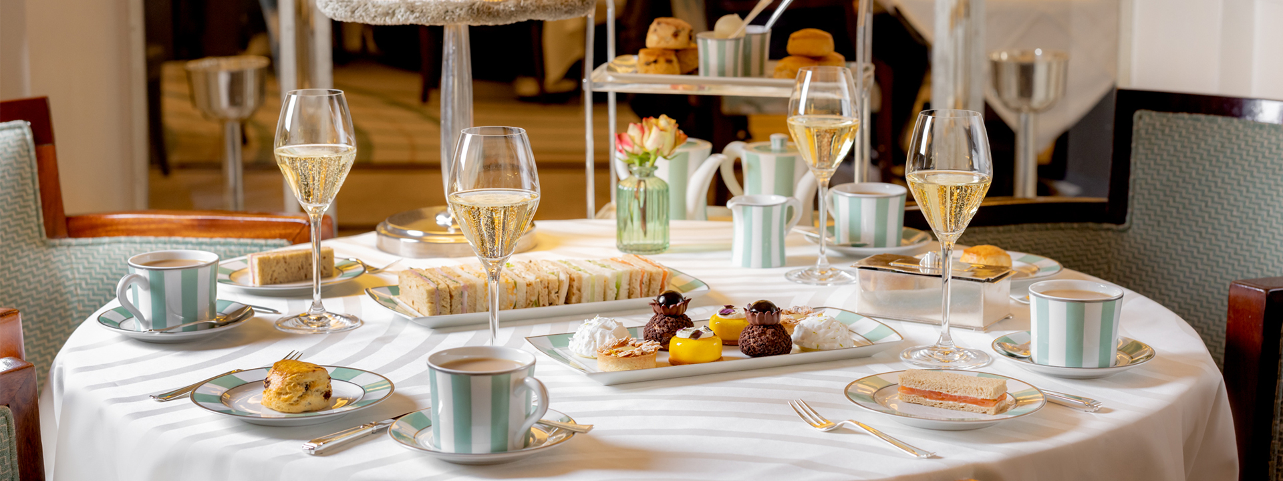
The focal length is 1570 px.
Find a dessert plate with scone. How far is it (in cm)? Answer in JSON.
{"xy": [291, 393], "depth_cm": 125.5}
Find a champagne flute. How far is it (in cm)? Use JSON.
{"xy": [948, 208], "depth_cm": 139.5}
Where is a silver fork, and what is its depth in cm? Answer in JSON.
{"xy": [198, 384], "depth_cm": 132.0}
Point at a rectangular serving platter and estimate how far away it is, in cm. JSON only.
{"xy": [729, 354], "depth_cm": 142.7}
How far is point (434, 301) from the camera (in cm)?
153.8
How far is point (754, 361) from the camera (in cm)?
138.9
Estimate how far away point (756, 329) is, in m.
1.412
